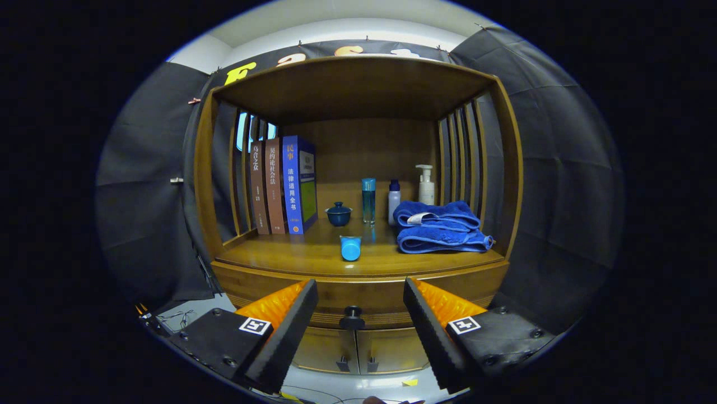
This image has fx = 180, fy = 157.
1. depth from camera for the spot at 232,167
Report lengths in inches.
Looks like 12.4 in.
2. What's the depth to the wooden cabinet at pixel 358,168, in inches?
Its depth is about 22.0 in.
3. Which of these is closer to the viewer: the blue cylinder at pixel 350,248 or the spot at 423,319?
The spot at 423,319 is closer.
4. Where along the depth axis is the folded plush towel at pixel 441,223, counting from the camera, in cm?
Looks like 30.2 cm.
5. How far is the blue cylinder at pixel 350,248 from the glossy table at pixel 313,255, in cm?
About 7.7 cm, straight-line.
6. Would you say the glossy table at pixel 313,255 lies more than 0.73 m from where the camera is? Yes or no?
no
